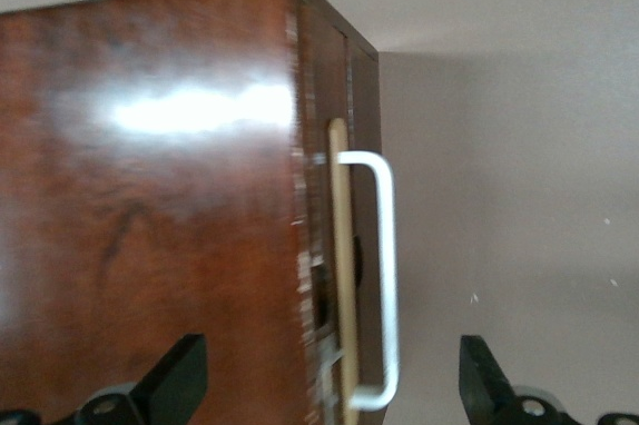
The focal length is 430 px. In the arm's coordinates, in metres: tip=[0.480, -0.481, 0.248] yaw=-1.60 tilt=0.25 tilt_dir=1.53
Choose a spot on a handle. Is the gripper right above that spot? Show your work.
Handle: at (384, 268)
Going straight down, the gripper lands at: (385, 281)
Gap right in the image ≈ -0.001 m
Gap up in the image ≈ 0.008 m
Image right, in the arm's axes = (cos(yaw), sin(yaw)) = (cos(-1.60), sin(-1.60)) = (-0.029, -1.000)
Image up, in the arm's axes = (-sin(yaw), cos(yaw)) = (1.000, -0.029)
Move = gap right × image right + gap up × image up = -0.001 × (-0.029, -1.000) + 0.008 × (1.000, -0.029) = (0.008, 0.001) m
Target = tip + move = (0.480, -0.481) + (0.008, 0.001) = (0.488, -0.480) m
Length of the move = √(0.008² + 0.001²) = 0.008 m
Lined up (within 0.02 m)? 0.008 < 0.02, so yes
